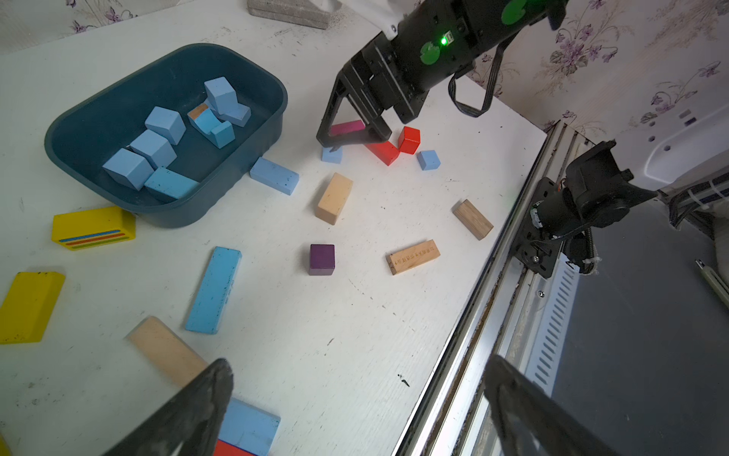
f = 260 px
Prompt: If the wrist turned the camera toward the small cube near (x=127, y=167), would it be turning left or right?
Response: Left

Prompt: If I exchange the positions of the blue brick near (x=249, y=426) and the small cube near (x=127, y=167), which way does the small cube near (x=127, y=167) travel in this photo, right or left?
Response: Right

